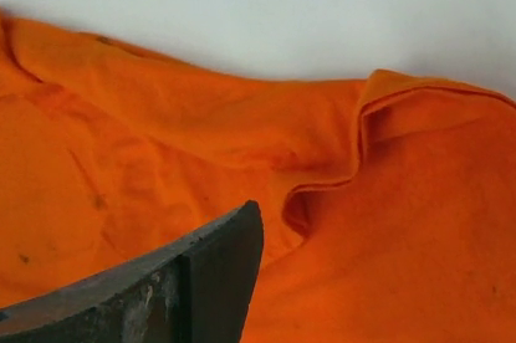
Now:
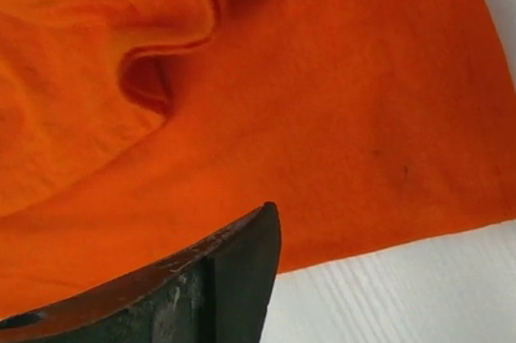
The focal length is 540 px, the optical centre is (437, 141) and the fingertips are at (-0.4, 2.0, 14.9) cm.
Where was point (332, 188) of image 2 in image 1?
[432, 302]
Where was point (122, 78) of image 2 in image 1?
[284, 207]
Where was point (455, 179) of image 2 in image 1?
out of view
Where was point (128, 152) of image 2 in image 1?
[270, 266]
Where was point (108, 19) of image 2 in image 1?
[274, 163]
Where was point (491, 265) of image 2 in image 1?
out of view
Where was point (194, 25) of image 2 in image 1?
[339, 170]
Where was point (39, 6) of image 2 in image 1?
[227, 153]
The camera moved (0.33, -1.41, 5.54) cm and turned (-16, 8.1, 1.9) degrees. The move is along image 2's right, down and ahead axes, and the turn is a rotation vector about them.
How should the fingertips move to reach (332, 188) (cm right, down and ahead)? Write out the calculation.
In image 1: (432, 302)
Lens distortion: small
Without the rotation = (432, 302) rotated by (16, -8.1, -1.9) degrees = (359, 149)
Parallax in y = 149 − 188 = -39 px
Pixels from centre = 149 − 141 = 8 px
Depth = (focal length × move down − pixels from centre × move ahead) / parallax = (540 × (-1.41) − 8 × 5.54) / (-39) = (-761.4 − 44.32) / (-39) = -805.72 / (-39) = 20.7 cm
Right of the camera = (x − centre x) × depth / focal length = (332 − 437) × 20.7 / 540 = -4.0 cm
Down from the camera = (y − centre y) × depth / focal length = (188 − 141) × 20.7 / 540 = 1.8 cm
From the fingertips = (right, down, depth) − fingertips = (-4.0, 1.8, 20.7) − (-0.4, 2.0, 14.9) = (-3.6, -0.2, 5.8) cm
Is that point where the fingertips would close? no
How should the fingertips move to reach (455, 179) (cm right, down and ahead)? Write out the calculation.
In image 1: out of view, so can't triangulate
Estimated depth ≈ 20.0 cm
Right of the camera = (x − centre x) × depth / focal length = (455 − 437) × 20.0 / 540 = 0.7 cm
Down from the camera = (y − centre y) × depth / focal length = (179 − 141) × 20.0 / 540 = 1.4 cm
From the fingertips = (right, down, depth) − fingertips = (0.7, 1.4, 20.0) − (-0.4, 2.0, 14.9) = (1.1, -0.6, 5.1) cm
Is that point where the fingertips would close? no
